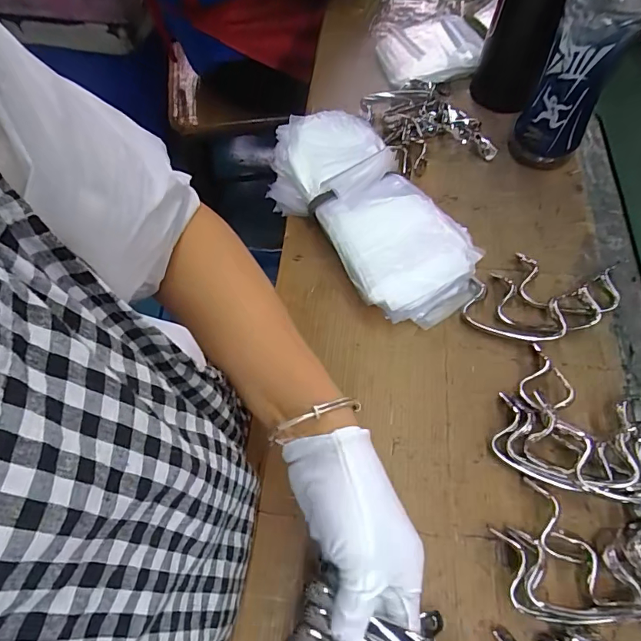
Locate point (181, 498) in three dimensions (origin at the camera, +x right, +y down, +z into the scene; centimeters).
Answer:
(-6.2, 8.0, 20.2)

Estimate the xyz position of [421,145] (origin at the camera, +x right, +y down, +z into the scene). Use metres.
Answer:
(0.114, -0.198, 0.507)

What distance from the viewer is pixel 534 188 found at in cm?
48.9

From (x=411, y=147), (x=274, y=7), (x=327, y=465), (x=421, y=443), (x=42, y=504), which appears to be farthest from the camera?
(x=274, y=7)

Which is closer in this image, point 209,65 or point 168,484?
point 168,484

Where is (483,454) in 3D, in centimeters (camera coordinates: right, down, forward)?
(13.1, 10.8, 36.0)

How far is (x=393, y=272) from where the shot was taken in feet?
1.344

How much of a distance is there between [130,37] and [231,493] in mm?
1304

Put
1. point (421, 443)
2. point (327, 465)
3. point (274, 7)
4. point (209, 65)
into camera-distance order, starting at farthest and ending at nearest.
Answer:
point (209, 65) > point (274, 7) > point (421, 443) > point (327, 465)

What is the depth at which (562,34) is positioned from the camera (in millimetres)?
413

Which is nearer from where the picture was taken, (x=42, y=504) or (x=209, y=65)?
(x=42, y=504)

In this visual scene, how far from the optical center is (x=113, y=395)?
0.172m

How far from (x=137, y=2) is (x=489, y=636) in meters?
1.355

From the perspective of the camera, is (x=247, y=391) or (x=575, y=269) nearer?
(x=247, y=391)

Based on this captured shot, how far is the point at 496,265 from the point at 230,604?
0.365m

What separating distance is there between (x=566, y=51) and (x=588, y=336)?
0.846ft

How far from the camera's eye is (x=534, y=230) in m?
0.463

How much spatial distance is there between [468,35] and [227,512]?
653 millimetres

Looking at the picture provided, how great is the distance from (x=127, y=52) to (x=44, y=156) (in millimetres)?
1263

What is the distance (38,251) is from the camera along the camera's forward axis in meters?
0.174

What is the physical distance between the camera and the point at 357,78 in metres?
0.691

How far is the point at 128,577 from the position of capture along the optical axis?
0.179 meters

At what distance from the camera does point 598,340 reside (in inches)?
15.91
